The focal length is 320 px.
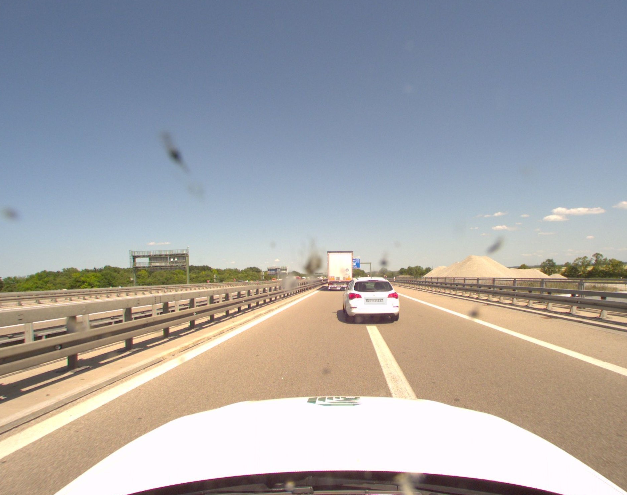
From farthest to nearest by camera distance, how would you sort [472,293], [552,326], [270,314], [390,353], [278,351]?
[472,293]
[270,314]
[552,326]
[278,351]
[390,353]

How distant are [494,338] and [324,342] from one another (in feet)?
13.2

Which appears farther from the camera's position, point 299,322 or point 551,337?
point 299,322

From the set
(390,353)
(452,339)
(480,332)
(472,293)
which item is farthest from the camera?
(472,293)

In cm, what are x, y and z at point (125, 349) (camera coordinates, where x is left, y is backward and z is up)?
(373, -653, -202)

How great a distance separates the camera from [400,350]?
6262 mm

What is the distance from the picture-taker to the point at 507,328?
856cm

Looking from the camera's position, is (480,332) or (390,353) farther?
(480,332)

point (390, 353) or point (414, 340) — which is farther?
point (414, 340)

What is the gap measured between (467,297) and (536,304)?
19.7 ft

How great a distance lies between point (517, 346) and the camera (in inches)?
251

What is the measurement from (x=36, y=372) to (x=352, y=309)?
6.92m

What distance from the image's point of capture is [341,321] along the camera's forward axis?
10.6m

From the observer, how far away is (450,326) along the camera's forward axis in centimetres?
905

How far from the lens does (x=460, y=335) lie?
304 inches

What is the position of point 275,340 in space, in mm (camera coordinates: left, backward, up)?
(912, -7713, -2224)

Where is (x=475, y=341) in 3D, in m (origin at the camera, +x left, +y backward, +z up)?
(-3.64, -6.96, -2.09)

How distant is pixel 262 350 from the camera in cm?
664

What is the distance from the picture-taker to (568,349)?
601 cm

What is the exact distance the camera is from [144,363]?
5.59 m

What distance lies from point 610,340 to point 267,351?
750 centimetres

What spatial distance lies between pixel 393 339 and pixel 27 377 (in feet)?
21.9

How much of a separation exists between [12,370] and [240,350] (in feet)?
11.6
